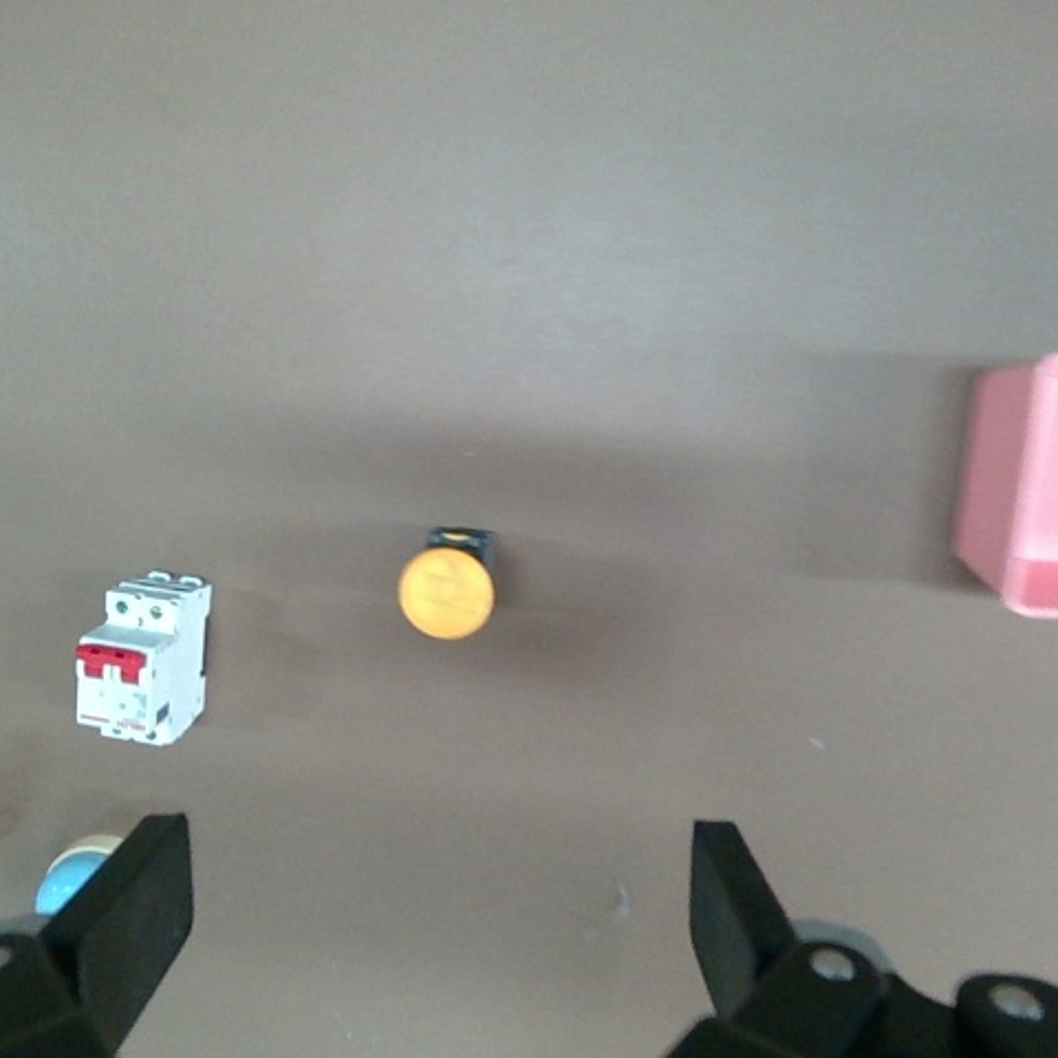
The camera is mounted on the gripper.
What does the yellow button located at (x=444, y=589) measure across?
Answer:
4.0cm
